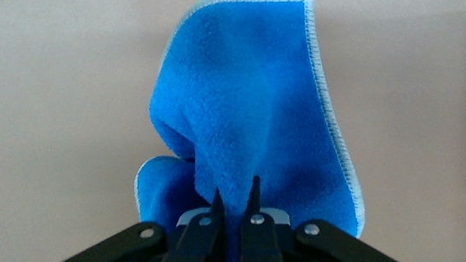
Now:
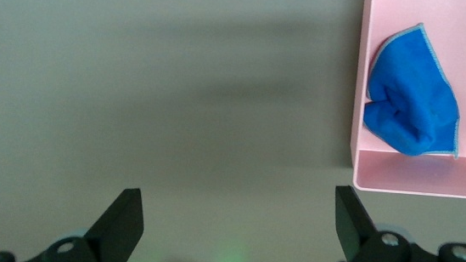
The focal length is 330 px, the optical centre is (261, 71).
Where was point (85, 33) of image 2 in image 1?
[124, 119]
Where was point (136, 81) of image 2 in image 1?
hidden
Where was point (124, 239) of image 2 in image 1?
on the gripper
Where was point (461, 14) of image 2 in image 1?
out of view
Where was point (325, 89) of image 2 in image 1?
[453, 180]
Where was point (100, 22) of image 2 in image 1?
[142, 105]
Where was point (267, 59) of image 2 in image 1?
[369, 143]
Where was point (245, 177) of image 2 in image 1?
out of view
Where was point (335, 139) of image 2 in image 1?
out of view
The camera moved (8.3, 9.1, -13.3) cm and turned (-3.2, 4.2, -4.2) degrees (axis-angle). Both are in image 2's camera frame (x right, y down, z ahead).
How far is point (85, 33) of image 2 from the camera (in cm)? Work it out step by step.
Same point in image 1: (124, 119)
Lens distortion: small
Without the rotation = (124, 119) rotated by (3.2, -4.2, 4.2) degrees = (93, 90)
Shift in y = 90 - 33 = 57 px
Pixels from centre = 90 - 71 = 19 px
Depth = (focal length × move down - pixels from centre × move ahead) / shift = (330 × 9.1 - 19 × (-13.3)) / 57 = (3003 - (-252.7)) / 57 = 3255.7 / 57 = 57.1 cm
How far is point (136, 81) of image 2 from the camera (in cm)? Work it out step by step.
Same point in image 1: hidden, so can't triangulate
Estimated depth ≈ 57.7 cm
